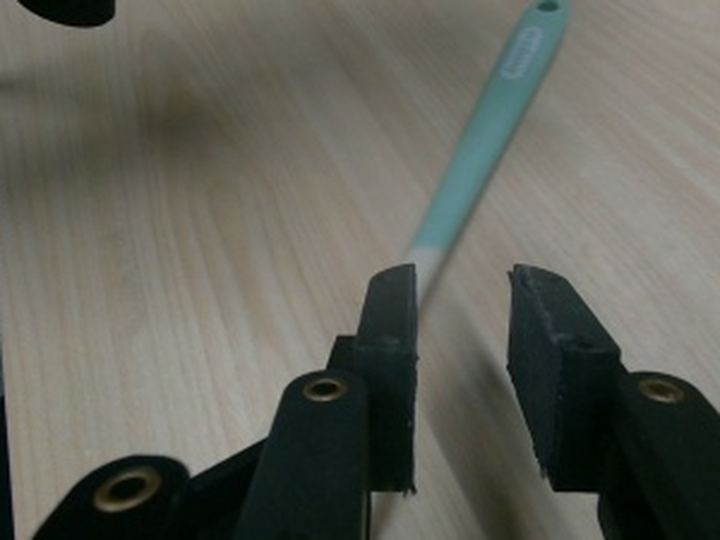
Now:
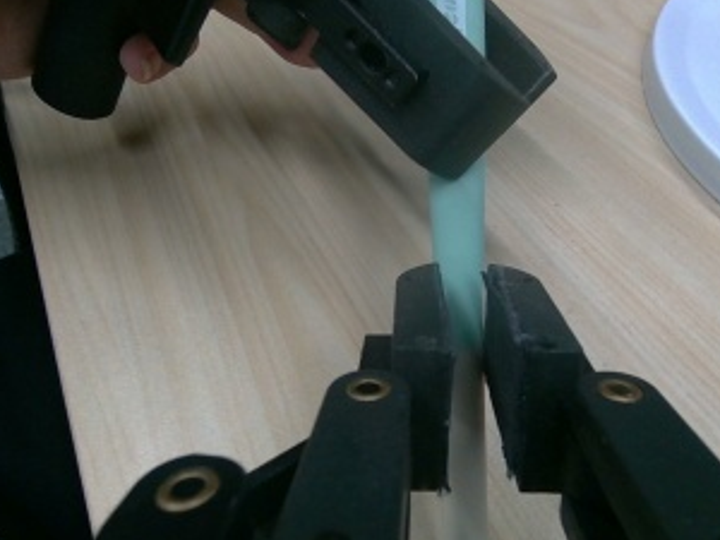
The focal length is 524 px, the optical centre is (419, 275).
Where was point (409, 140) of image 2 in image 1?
moved
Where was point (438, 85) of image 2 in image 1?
moved
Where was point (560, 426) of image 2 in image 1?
on the gripper
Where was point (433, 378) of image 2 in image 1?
on the gripper
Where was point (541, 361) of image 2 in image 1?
on the gripper
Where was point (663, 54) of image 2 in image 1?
out of view
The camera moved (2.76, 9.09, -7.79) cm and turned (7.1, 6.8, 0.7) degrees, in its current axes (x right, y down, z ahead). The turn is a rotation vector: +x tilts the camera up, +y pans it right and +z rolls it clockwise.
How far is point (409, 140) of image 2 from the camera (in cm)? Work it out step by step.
Match in image 1: it moved, so can't triangulate
Depth ~ 10.5 cm
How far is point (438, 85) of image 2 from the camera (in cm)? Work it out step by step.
Match in image 1: it moved, so can't triangulate
Depth ~ 9.9 cm
